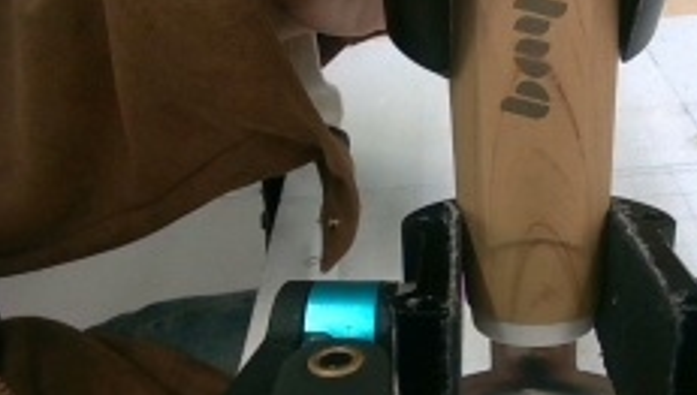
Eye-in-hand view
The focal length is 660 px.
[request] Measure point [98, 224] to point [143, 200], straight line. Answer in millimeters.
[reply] 30 millimeters
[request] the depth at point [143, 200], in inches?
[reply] 11.2 inches
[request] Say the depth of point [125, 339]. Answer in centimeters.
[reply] 46.1 centimeters
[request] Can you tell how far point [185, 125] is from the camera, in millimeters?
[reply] 256 millimeters
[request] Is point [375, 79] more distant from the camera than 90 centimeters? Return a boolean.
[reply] false
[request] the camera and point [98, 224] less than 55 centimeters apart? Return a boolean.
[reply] true
